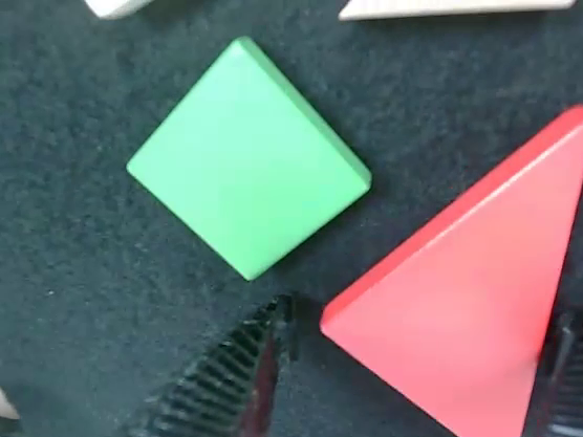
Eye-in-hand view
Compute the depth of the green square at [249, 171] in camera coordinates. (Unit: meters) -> 0.094 meters
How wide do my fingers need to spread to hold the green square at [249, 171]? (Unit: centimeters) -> 3.6 centimeters
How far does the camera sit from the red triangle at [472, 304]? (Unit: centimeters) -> 10.7 centimeters
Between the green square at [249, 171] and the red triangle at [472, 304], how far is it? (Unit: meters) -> 0.057 meters
